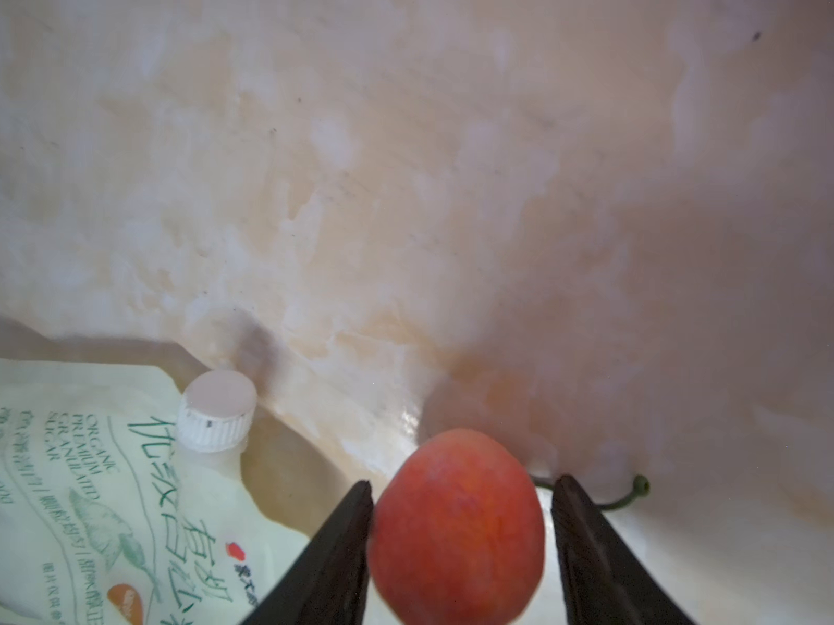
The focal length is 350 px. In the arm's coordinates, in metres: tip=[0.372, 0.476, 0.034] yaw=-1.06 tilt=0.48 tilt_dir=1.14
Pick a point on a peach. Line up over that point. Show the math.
Peach: at (454, 552)
Going straight down, the gripper lands at: (460, 497)
Error right in the picture ≈ 0.007 m
Error up in the picture ≈ 0.006 m (measured in the arm's xy plane; from this camera angle, the point appears below the landing spot)
Picture right, in the arm's axes = (cos(yaw), sin(yaw)) = (cos(-1.06), sin(-1.06)) = (0.489, -0.872)
Picture up, in the arm's axes = (-sin(yaw), cos(yaw)) = (0.872, 0.489)
Move = error right × picture right + error up × picture up = 0.007 × (0.489, -0.872) + 0.006 × (0.872, 0.489) = (0.009, -0.003) m
Goal = tip + move = (0.372, 0.476) + (0.009, -0.003) = (0.381, 0.473) m
Distance to move = √(0.009² + (-0.003)²) = 0.009 m
Lined up already (within 0.02 m)? 0.009 < 0.02, so yes
